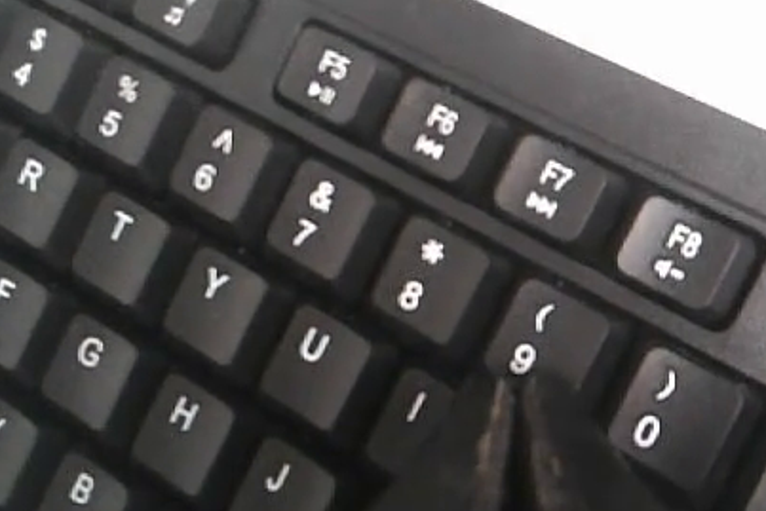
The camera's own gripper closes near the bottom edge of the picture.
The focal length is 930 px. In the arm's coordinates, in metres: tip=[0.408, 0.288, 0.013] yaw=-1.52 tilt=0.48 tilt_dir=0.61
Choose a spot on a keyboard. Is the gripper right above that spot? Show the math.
Keyboard: at (242, 189)
Where the gripper would land: (528, 483)
Gap right in the picture ≈ -0.045 m
Gap up in the picture ≈ 0.040 m
Picture right, in the arm's axes = (cos(yaw), sin(yaw)) = (cos(-1.52), sin(-1.52)) = (0.051, -0.999)
Picture up, in the arm's axes = (-sin(yaw), cos(yaw)) = (0.999, 0.051)
Move = gap right × picture right + gap up × picture up = -0.045 × (0.051, -0.999) + 0.040 × (0.999, 0.051) = (0.038, 0.047) m
Target = tip + move = (0.408, 0.288) + (0.038, 0.047) = (0.446, 0.335) m
Length of the move = √(0.038² + 0.047²) = 0.060 m
Lined up (within 0.02 m)? 0.060 ≥ 0.02, so no
